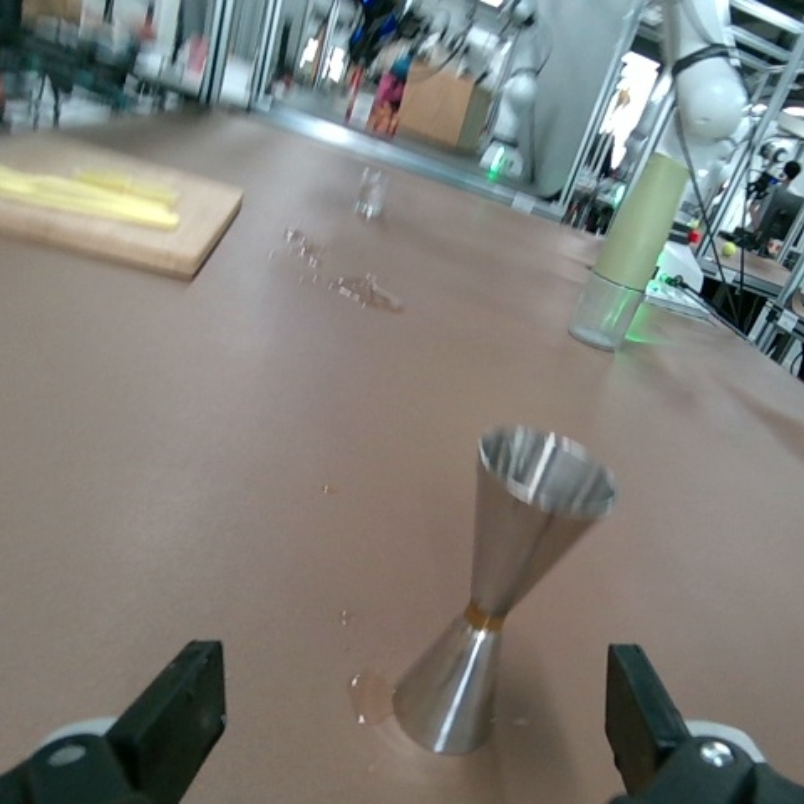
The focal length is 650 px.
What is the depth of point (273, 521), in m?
0.319
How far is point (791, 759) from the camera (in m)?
0.291
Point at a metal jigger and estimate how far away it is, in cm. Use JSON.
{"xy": [538, 476], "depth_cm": 21.6}
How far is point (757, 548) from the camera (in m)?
0.469
